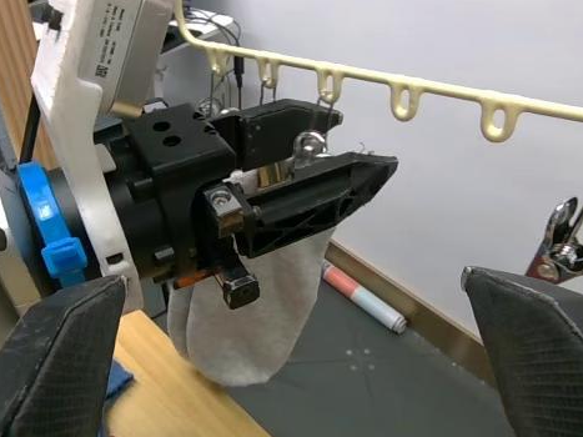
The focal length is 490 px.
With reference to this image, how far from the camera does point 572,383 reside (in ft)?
0.240

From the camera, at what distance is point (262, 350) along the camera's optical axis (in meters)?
0.321

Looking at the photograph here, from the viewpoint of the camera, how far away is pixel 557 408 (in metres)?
0.077

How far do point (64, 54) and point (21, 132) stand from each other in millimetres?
384

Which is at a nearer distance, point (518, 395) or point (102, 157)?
point (518, 395)

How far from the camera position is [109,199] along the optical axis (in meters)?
0.150

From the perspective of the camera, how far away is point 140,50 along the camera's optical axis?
14.4 cm

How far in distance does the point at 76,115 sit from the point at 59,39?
0.072 feet

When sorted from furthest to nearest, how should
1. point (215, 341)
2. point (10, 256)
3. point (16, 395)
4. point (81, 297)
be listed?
1. point (215, 341)
2. point (10, 256)
3. point (81, 297)
4. point (16, 395)

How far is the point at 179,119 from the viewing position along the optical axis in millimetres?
180

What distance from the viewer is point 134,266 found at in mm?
155

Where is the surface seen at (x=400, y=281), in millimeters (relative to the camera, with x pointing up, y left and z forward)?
(-161, -273, 1254)

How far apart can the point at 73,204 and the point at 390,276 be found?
1.174 metres

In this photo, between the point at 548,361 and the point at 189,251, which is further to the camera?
the point at 189,251

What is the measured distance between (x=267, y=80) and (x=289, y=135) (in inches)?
1.34

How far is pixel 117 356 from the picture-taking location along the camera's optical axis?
369 mm

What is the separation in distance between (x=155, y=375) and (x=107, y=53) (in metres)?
0.283

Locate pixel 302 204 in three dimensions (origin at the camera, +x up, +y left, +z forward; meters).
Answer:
(0.005, -0.004, 0.186)

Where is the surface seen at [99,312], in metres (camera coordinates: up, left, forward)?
(-0.017, 0.035, 0.086)

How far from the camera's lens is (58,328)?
0.234 ft

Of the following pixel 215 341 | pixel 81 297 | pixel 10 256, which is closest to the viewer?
pixel 81 297

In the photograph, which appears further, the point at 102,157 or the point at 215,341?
the point at 215,341

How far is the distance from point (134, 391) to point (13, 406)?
1.049 ft
